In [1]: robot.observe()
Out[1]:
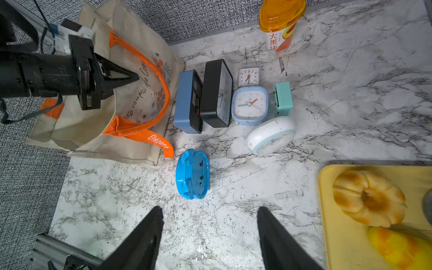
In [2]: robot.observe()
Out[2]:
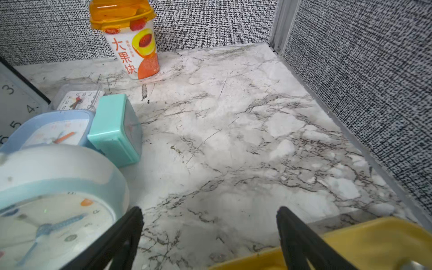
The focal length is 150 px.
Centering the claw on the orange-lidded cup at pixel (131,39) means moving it 13.1 cm to the left and 10.2 cm up.
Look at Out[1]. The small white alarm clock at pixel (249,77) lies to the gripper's right.
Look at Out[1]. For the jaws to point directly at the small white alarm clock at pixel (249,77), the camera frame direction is up.
